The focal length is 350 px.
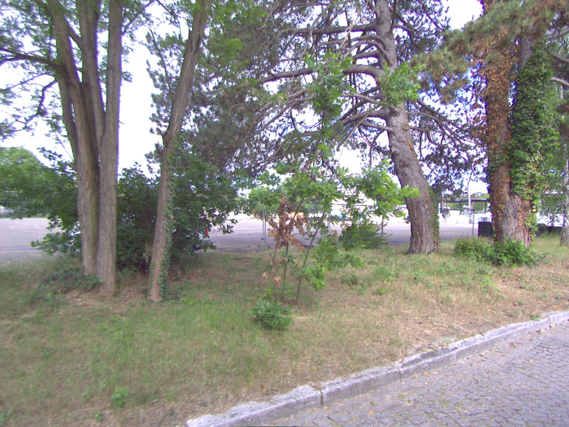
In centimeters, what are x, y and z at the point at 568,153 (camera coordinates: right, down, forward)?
(1451, -293, 1838)

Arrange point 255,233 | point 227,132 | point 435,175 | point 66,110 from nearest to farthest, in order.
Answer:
point 66,110 < point 227,132 < point 435,175 < point 255,233

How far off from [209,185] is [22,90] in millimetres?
3349

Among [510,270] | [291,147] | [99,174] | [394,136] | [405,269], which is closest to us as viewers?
[99,174]

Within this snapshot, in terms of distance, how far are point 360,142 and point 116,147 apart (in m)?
14.2

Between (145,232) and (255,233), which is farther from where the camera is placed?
(255,233)

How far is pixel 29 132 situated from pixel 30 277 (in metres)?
3.30

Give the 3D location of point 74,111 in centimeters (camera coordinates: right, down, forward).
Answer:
(-306, -142, 503)

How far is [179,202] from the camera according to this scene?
22.3 ft

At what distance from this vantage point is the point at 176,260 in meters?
8.30

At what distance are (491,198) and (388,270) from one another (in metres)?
4.56

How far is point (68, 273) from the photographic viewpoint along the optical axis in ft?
16.6

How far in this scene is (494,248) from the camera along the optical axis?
9.21m

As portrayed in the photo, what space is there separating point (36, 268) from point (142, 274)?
175cm

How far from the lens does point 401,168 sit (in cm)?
1078

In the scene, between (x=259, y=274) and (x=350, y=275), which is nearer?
(x=350, y=275)

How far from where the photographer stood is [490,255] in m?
8.96

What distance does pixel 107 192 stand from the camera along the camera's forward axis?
16.1ft

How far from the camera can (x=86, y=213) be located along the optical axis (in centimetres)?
515

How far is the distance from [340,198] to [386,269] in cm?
319

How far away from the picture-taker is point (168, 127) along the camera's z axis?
5115 mm

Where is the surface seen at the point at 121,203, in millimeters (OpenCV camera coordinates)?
(-3182, -190, 6716)
